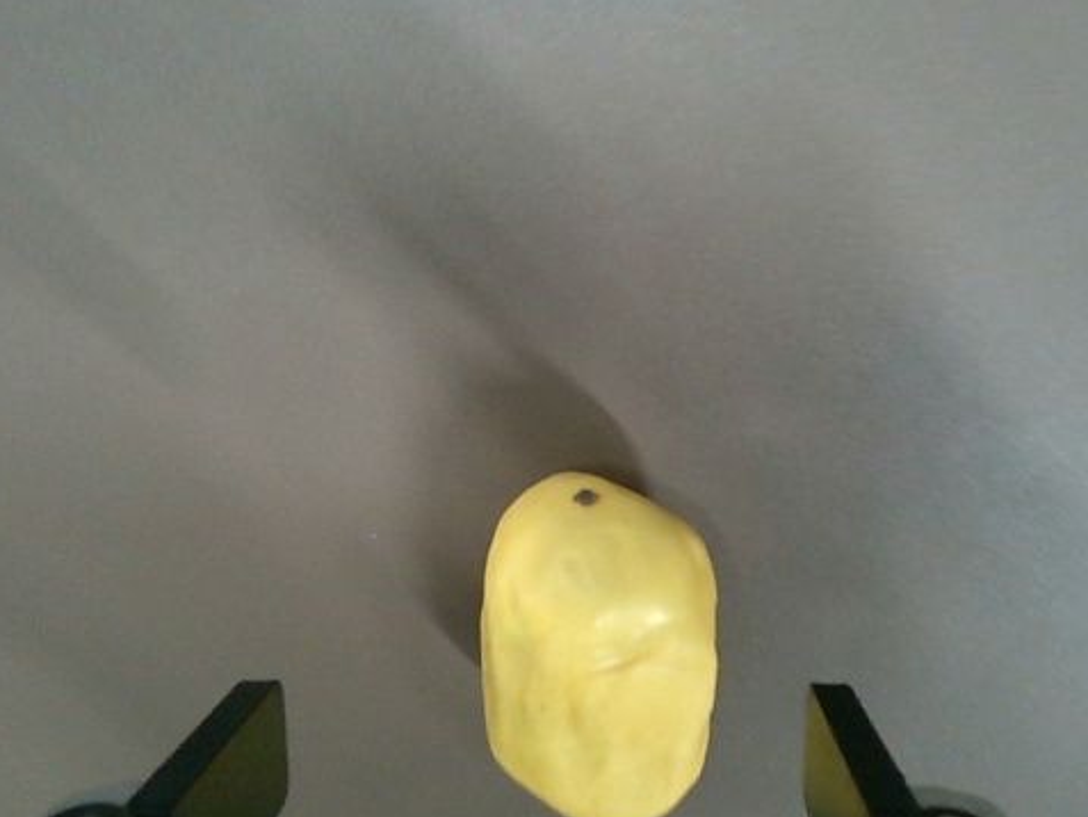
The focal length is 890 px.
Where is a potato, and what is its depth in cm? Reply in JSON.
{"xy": [601, 651], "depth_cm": 16.0}
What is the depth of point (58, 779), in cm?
25.3
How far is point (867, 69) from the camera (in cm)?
17.3
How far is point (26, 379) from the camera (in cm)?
20.6
